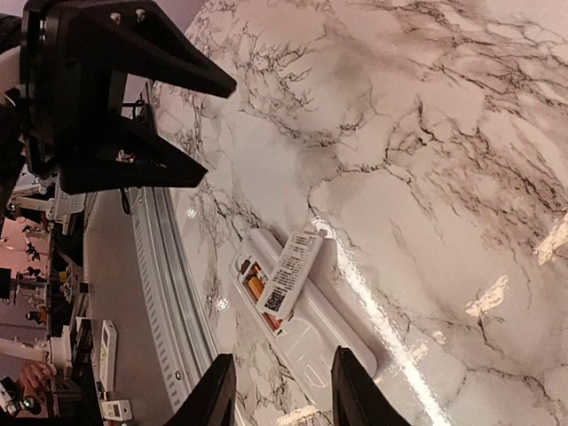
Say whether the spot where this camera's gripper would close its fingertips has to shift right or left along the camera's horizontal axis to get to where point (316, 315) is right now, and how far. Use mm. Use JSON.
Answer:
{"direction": "right", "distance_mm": 20}

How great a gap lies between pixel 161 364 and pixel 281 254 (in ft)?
0.813

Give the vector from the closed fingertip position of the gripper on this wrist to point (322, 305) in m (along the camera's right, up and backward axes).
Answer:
(0.024, -0.004, -0.076)

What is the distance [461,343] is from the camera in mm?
120

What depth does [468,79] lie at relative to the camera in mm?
138

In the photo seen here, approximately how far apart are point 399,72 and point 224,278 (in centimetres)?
21.2

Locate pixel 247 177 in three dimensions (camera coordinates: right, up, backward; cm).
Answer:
(-2.6, 2.8, -26.4)

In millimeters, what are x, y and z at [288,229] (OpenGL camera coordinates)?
(9, -13, -217)

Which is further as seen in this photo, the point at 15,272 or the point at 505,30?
the point at 15,272

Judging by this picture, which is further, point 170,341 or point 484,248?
point 170,341

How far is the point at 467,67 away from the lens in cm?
13.9

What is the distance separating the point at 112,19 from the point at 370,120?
15.6 centimetres

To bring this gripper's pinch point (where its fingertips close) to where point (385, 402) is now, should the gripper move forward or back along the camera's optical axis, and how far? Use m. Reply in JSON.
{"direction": "back", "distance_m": 0.032}

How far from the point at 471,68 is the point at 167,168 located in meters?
0.181

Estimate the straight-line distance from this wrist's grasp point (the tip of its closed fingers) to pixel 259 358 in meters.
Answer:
0.134

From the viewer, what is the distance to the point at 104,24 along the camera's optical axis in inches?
3.56

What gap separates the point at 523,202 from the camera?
0.365 feet

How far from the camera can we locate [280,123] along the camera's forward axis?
246 millimetres

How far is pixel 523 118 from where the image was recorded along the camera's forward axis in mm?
114

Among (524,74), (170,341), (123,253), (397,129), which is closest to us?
(524,74)

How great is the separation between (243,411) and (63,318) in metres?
3.154

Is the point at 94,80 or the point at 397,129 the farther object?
the point at 397,129

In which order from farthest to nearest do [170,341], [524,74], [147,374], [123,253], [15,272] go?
[15,272] → [123,253] → [147,374] → [170,341] → [524,74]

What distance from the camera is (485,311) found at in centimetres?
11.6

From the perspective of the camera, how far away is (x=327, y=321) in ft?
0.525

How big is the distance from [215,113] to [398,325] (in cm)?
28.8

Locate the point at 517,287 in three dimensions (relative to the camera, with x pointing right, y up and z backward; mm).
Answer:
(110, -35, -106)
